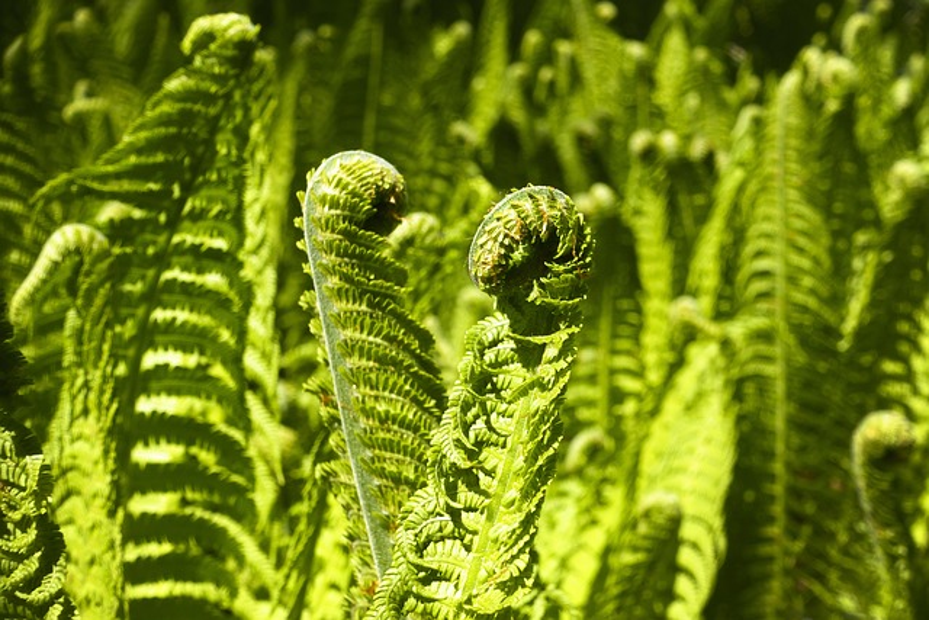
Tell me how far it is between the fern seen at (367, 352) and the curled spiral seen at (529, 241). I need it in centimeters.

8.4 cm

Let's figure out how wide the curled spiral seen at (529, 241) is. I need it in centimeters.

3.9 cm

